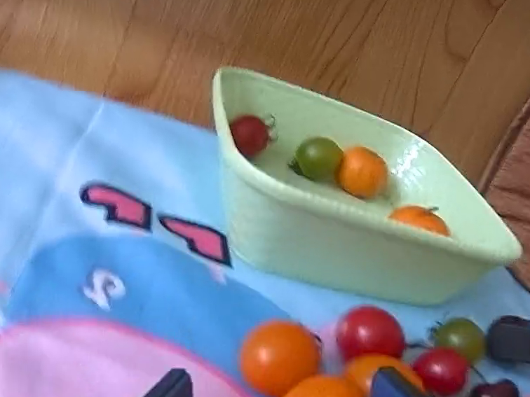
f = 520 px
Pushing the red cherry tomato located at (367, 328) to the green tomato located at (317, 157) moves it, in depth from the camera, farther
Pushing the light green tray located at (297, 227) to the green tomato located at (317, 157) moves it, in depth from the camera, farther
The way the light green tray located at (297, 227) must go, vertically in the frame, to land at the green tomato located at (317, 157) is up.
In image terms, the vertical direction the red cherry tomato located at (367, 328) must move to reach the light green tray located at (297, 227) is up.
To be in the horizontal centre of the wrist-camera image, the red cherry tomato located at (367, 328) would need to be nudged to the left.
